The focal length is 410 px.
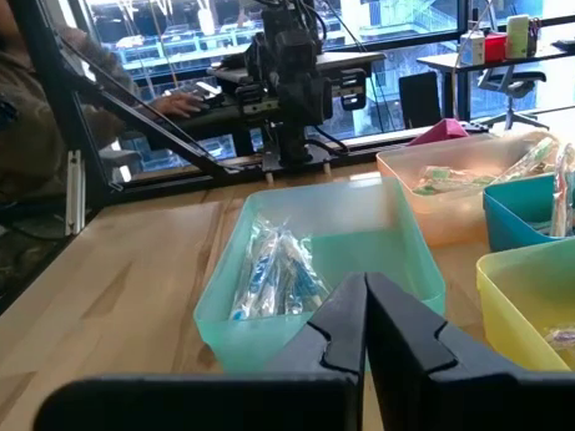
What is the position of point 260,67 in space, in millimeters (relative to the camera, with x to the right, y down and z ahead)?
(-40, -229, 634)

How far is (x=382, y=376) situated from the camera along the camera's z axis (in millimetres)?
81

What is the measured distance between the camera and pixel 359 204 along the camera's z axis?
19.51 inches

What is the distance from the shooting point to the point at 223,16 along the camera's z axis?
3.370m

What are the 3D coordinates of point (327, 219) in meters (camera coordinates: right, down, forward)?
(0.052, 0.006, 0.508)

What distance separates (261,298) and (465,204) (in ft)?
0.785

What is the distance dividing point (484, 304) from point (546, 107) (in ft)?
13.347

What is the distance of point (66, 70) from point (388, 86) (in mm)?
3217

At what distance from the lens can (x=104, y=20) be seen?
3.401 metres

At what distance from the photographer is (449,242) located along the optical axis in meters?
0.442

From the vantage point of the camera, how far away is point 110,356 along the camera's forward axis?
376 mm

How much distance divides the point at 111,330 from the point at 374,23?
3.537 m

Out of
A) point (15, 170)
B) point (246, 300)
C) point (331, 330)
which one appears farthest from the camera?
point (15, 170)

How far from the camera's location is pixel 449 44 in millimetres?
3375

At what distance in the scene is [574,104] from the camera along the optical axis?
11.393ft

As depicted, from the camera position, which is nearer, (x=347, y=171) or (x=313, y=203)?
(x=313, y=203)

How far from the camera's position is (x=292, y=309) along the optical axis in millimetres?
373

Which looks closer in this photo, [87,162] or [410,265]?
[410,265]

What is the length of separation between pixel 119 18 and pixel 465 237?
3711 mm

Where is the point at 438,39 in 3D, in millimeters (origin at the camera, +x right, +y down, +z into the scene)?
(1310, -1530, 3361)

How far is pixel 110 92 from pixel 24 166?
23.8cm

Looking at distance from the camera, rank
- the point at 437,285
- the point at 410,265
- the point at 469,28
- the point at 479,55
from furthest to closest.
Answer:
the point at 469,28, the point at 479,55, the point at 410,265, the point at 437,285

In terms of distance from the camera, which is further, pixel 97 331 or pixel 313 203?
pixel 313 203
